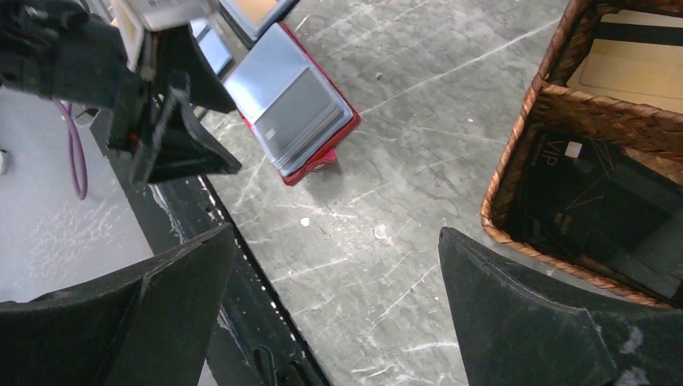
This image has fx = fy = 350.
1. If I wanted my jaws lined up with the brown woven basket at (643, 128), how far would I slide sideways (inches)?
right by 7
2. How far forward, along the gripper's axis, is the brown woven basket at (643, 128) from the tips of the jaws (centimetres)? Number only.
8
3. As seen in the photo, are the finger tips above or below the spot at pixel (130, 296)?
above
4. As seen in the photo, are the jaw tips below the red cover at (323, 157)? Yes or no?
yes
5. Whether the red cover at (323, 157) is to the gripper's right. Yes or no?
no
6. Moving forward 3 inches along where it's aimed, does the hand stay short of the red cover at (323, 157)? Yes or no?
yes
